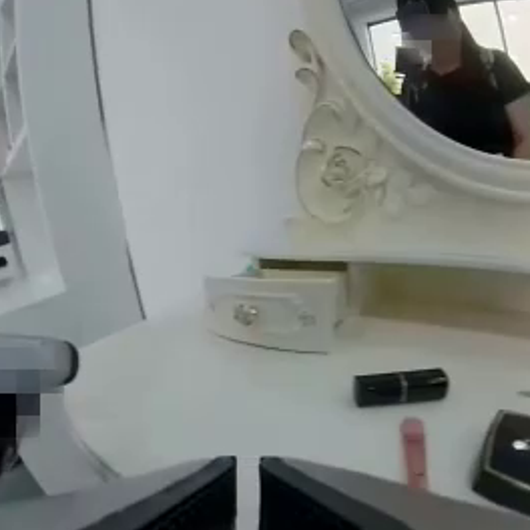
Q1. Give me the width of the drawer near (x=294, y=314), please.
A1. 7.5 cm

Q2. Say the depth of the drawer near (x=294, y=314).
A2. 30.3 cm

